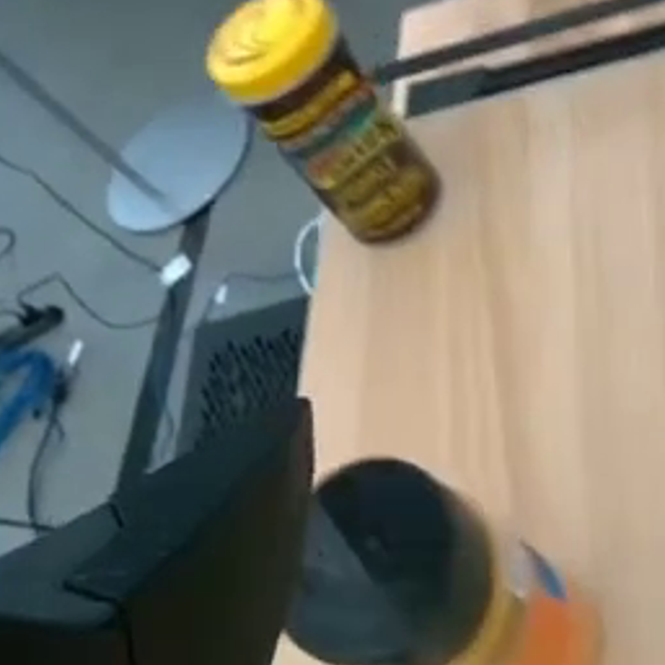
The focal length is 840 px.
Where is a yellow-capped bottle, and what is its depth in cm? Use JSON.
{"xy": [283, 68], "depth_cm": 29.0}
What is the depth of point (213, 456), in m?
0.084
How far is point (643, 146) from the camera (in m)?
0.342
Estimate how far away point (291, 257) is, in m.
1.714
